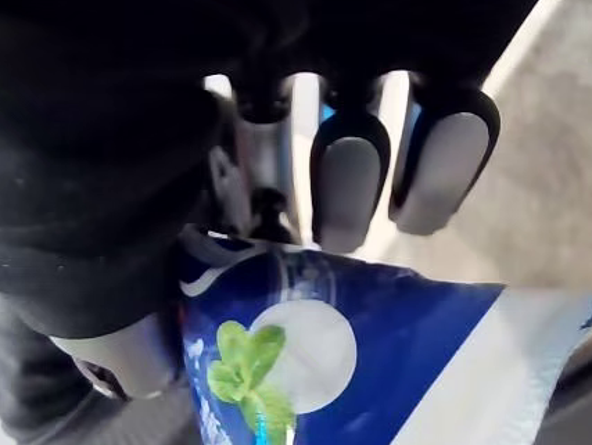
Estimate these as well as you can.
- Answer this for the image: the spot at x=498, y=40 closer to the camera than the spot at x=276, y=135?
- Yep.
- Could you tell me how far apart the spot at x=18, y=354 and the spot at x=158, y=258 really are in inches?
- Roughly 3.6 inches.
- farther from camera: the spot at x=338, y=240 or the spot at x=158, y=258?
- The spot at x=338, y=240.
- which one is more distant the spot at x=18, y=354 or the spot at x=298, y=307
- The spot at x=18, y=354.
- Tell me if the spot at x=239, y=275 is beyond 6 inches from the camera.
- Nope.
